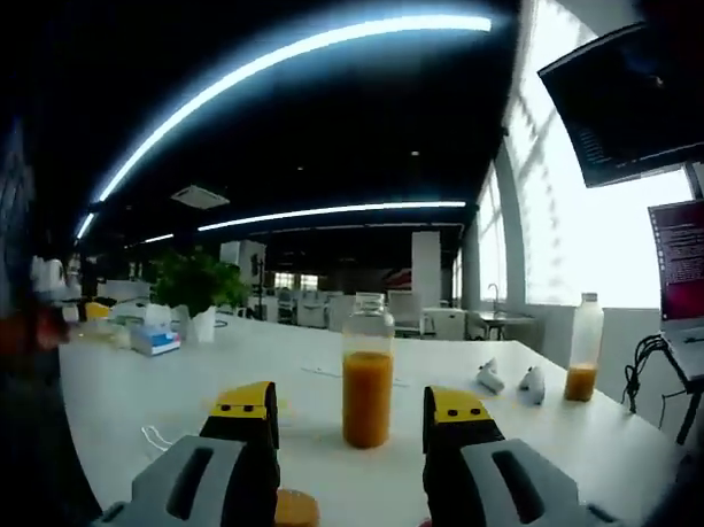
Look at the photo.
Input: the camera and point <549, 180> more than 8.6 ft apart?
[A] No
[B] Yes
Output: A
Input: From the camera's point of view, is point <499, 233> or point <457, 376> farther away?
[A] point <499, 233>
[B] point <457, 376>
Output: A
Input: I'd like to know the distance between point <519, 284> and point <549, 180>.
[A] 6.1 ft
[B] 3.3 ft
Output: B
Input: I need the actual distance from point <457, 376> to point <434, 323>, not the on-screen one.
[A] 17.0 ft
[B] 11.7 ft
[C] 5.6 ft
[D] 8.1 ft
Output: D
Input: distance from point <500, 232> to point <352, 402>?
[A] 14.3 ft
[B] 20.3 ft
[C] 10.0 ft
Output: C
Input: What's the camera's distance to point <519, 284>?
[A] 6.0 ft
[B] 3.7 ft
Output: A
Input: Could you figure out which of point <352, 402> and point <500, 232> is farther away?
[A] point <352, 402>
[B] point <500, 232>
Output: B
